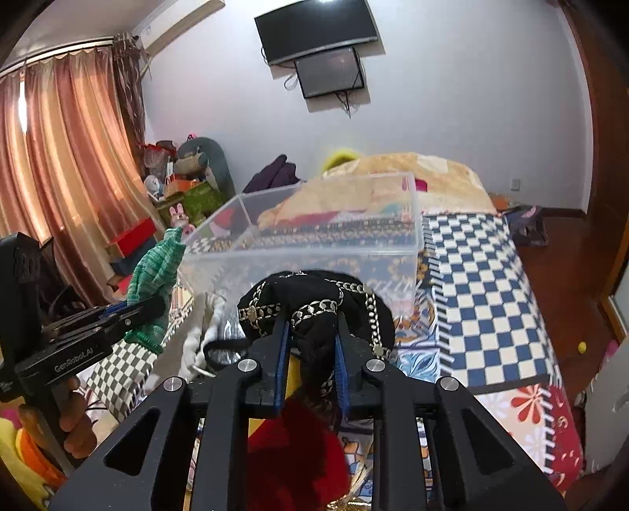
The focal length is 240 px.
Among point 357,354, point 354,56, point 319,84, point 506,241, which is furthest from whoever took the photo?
point 319,84

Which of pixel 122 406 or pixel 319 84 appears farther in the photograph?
pixel 319 84

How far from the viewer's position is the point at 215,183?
5.520 feet

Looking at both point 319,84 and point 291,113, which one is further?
point 291,113

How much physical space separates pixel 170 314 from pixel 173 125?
2132 millimetres

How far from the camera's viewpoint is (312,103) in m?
1.364

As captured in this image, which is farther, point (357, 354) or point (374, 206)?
point (374, 206)

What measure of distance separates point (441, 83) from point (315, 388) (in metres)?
1.696

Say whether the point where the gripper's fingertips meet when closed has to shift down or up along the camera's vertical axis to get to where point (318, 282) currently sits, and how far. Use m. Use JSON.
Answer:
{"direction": "up", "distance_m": 0.026}

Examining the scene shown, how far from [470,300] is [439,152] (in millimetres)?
1534

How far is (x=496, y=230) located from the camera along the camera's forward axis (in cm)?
24.7

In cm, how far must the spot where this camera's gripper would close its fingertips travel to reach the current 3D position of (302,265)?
6.6

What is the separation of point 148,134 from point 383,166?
219.9 cm

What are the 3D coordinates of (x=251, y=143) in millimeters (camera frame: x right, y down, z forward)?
(-421, -881, 1642)

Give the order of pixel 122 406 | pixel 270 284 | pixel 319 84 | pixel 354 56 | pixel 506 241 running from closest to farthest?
pixel 270 284 < pixel 122 406 < pixel 506 241 < pixel 354 56 < pixel 319 84

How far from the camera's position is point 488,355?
0.135m

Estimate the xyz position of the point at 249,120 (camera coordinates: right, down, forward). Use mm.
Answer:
(-429, -1028, 1540)

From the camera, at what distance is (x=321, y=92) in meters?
1.247

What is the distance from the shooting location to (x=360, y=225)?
33.0 centimetres

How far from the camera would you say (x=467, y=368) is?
0.135 metres

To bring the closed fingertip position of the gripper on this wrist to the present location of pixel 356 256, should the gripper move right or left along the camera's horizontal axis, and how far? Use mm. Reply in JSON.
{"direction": "right", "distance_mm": 32}

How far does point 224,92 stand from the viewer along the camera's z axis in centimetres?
143.3

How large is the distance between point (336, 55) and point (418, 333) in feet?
5.169

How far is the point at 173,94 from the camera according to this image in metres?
1.494

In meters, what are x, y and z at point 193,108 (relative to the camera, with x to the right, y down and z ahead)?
(-0.939, -1.254, 1.549)

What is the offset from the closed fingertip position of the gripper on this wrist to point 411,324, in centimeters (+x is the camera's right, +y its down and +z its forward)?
(8.5, 1.6, 5.6)

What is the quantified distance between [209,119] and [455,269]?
2.013m
